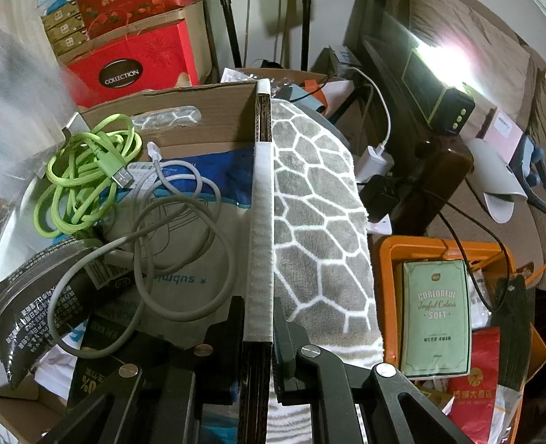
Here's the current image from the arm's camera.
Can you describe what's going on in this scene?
A black gripper is holding the edge of a cardboard box that contains coiled cables and various packages. Beside it are a grey and white patterned fabric, an orange container of assorted items, and a bright light shining near some cushions. More boxes, including a red one, sit in the background.
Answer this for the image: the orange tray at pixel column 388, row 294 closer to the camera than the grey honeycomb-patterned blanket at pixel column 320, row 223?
No
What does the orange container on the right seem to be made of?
It seems to be made of plastic.
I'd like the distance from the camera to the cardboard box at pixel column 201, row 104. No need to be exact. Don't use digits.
Eighteen centimetres
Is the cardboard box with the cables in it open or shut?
It is open, with its contents showing.
